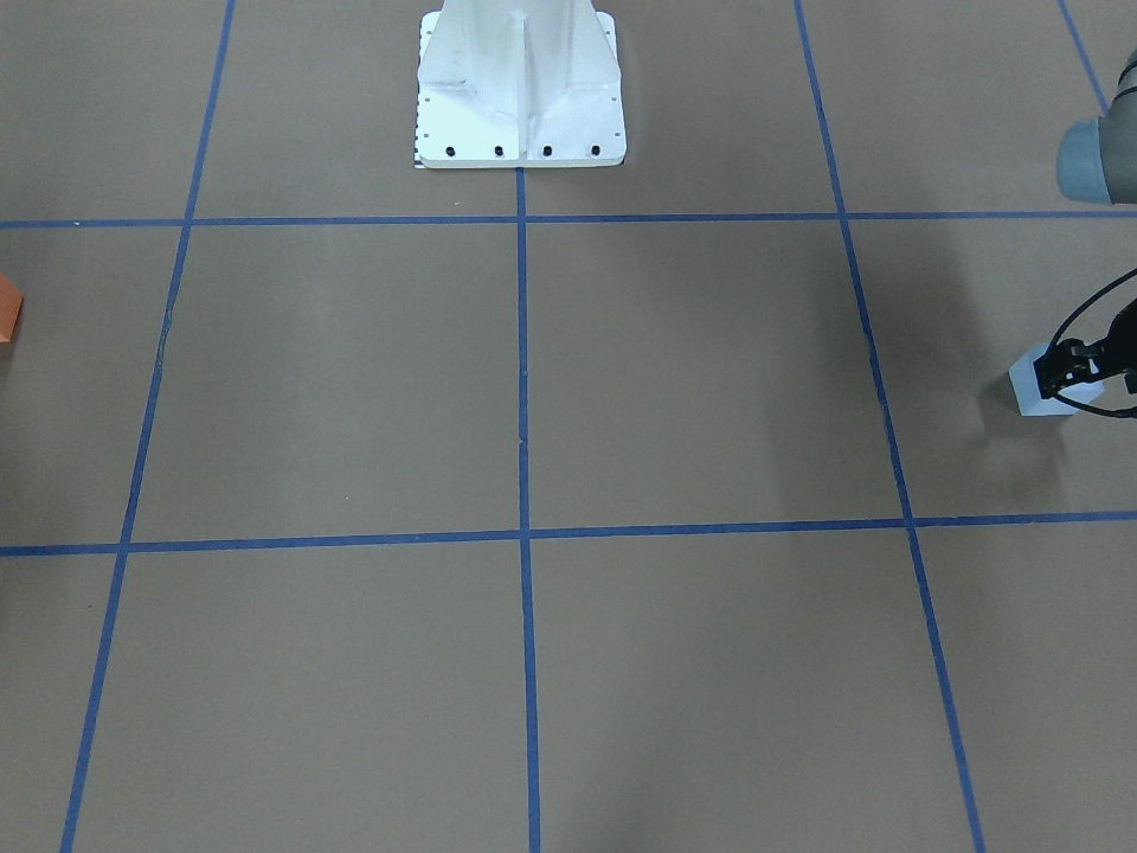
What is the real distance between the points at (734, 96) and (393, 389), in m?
0.617
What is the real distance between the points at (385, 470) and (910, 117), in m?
0.837
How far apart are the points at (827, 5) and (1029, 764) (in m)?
1.023
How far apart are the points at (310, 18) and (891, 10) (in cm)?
82.3
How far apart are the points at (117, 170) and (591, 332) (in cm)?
61.8
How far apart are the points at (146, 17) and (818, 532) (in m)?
1.103
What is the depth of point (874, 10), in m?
1.181
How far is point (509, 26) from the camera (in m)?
0.912
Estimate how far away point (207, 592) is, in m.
0.796
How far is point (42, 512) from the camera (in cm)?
81.6
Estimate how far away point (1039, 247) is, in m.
1.020
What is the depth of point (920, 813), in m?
0.737
